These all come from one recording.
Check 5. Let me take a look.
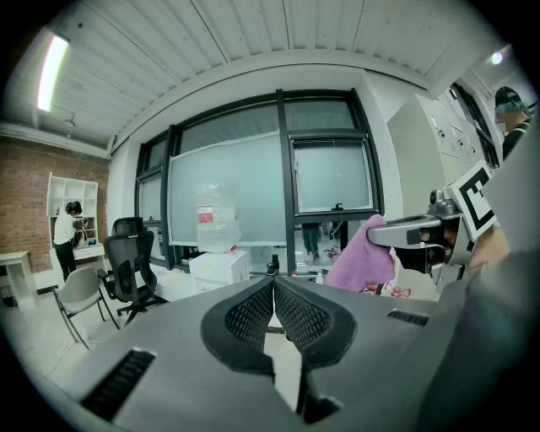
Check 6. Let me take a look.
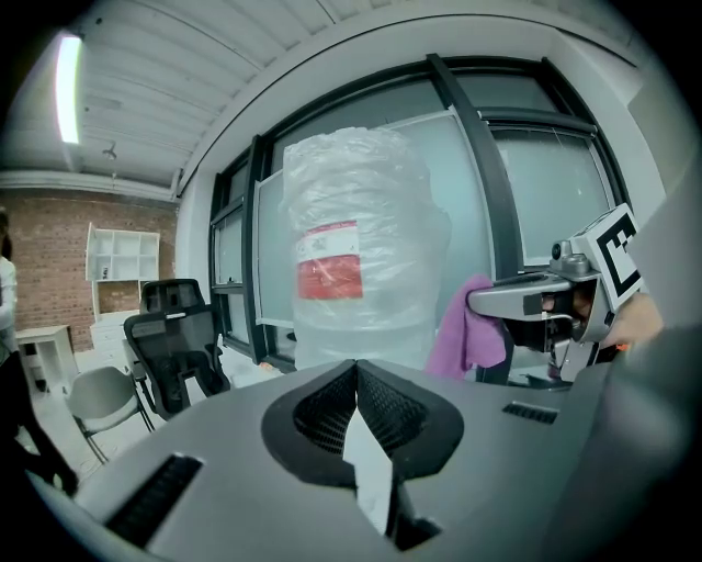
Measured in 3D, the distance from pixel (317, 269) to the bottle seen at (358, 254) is 5cm.
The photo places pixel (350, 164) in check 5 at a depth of 111cm.
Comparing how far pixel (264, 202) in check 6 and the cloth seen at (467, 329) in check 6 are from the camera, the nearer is the cloth seen at (467, 329) in check 6.
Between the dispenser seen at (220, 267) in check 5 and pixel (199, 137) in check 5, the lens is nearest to the dispenser seen at (220, 267) in check 5.
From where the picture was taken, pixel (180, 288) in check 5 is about 111cm away.
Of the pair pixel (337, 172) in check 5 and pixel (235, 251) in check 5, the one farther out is pixel (337, 172) in check 5.
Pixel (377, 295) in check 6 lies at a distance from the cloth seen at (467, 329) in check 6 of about 11cm.
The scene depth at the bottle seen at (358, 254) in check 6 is 19cm.
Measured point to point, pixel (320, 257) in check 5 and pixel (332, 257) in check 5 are 13cm apart.
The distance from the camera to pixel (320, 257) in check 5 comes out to 126cm.
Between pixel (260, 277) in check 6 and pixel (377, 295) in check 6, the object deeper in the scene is pixel (260, 277) in check 6.
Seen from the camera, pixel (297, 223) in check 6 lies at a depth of 21cm.
